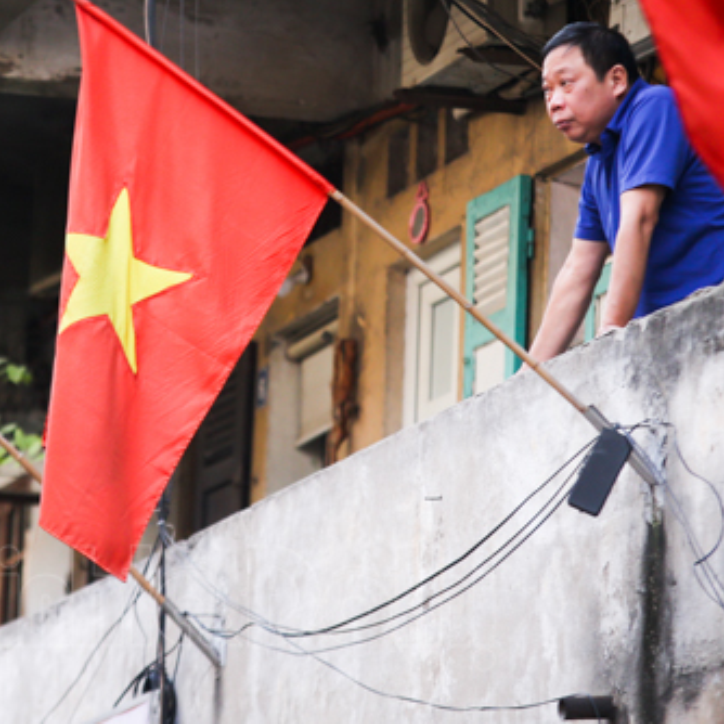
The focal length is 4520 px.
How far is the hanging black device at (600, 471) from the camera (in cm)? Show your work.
Edges: (620, 431), (579, 510)
Physical size ≈ 21.2 cm
Size in the image = sqrt((620 - 579)^2 + (510 - 431)^2) = 89 px
Depth = focal length * physical size / size in the image = 4520 * 21.2 / 89 = 1076.7 cm
